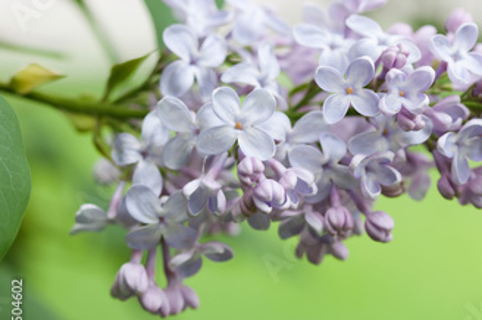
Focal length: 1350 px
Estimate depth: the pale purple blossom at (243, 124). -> 10.3 inches
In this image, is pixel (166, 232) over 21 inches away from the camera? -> No
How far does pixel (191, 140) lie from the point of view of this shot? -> 10.5 inches
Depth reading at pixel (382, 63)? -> 10.5 inches
